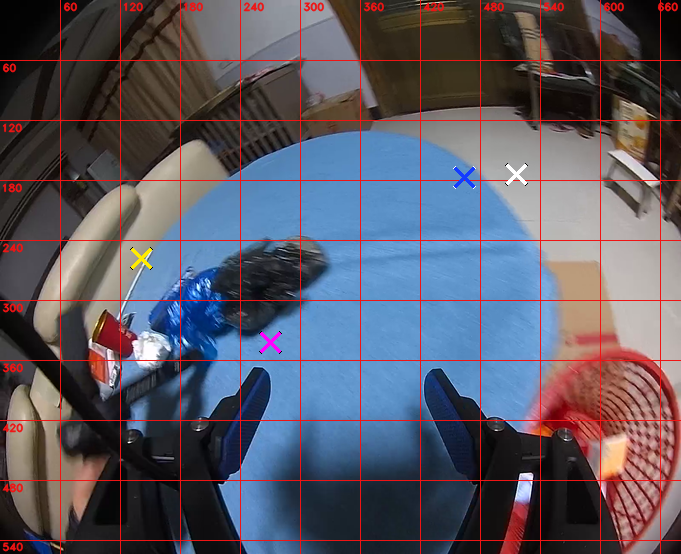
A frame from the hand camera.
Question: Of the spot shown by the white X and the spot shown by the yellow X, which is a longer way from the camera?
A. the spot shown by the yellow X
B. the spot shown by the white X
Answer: B

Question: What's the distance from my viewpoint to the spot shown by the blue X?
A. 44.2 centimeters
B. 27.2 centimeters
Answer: B

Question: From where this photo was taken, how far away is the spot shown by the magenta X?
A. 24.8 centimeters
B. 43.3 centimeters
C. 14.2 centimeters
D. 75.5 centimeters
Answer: A

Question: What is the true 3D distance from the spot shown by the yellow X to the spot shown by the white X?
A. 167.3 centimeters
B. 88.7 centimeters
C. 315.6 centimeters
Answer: A

